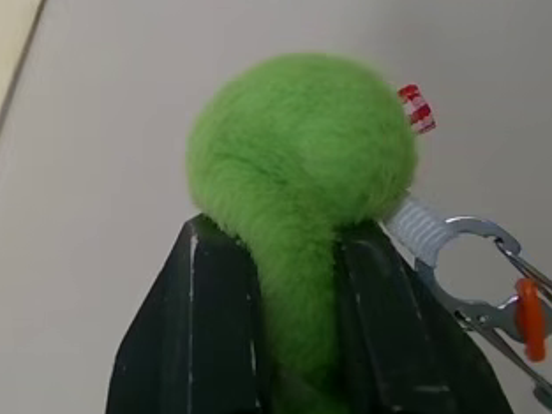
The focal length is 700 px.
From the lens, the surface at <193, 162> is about 9 cm away.
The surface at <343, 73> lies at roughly 9 cm from the camera.
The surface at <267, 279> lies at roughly 8 cm from the camera.
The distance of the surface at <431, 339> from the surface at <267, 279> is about 2 cm.
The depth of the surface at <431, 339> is 7 cm.
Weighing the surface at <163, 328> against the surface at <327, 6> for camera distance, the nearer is the surface at <163, 328>.
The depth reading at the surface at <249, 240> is 8 cm.
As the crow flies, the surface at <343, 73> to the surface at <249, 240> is 3 cm.
